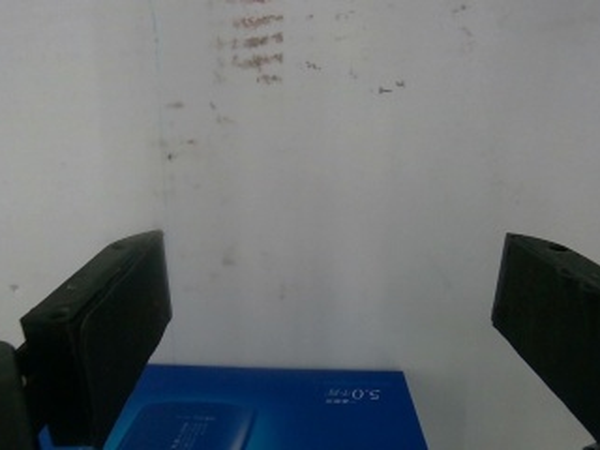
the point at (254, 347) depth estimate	11.0 in
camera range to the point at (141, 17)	9.5 in
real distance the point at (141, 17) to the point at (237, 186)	4.6 in
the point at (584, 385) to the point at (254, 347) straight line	9.1 in
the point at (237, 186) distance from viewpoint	10.1 in
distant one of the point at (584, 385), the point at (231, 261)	the point at (231, 261)
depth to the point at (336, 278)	10.5 in
